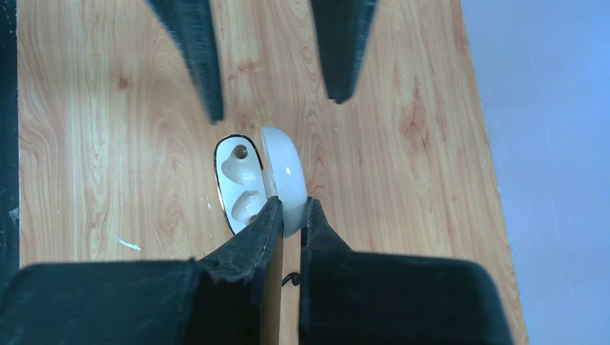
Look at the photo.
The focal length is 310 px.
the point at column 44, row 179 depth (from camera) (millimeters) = 367
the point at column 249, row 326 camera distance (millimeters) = 60
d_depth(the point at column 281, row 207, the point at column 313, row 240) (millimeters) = 38
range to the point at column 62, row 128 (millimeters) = 380
